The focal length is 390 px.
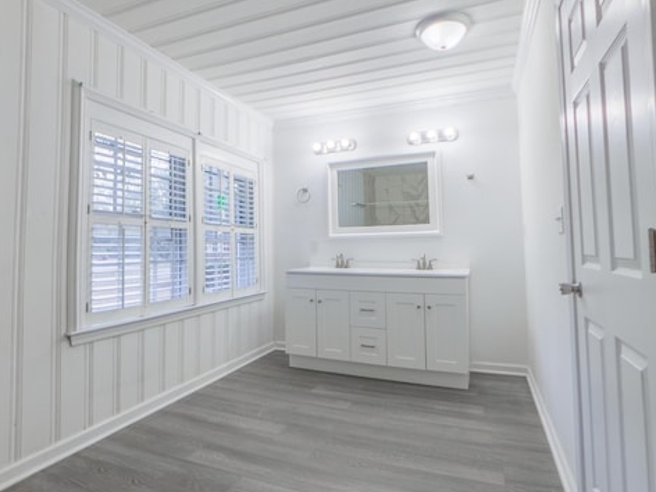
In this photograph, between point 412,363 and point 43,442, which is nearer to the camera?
point 43,442

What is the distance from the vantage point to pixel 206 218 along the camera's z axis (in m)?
3.29

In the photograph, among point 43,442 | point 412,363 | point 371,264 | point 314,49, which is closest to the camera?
point 43,442

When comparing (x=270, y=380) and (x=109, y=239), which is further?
(x=270, y=380)

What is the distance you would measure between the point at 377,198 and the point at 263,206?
1.22 metres

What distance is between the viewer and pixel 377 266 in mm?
4003

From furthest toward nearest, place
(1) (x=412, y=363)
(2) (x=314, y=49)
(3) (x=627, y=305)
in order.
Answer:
(1) (x=412, y=363), (2) (x=314, y=49), (3) (x=627, y=305)

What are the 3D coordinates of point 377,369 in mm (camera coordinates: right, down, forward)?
(409, 1062, 3494)

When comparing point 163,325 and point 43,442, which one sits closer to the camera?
point 43,442

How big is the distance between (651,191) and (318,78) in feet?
9.13

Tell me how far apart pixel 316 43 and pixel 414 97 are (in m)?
1.39

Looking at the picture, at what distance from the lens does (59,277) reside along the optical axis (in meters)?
2.06

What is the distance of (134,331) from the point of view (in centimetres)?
253

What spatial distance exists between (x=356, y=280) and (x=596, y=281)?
2.23 m

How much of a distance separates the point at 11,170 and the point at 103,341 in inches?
43.7

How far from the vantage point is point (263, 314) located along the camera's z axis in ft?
13.6

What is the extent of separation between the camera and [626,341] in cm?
113

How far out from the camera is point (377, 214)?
404 centimetres

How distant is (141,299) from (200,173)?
1.18 meters

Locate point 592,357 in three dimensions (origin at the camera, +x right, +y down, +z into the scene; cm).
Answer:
(92, 39, 149)

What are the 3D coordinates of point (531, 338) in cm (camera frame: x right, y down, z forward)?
(160, 73, 332)

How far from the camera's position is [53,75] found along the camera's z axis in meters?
2.01

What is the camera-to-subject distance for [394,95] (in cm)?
366
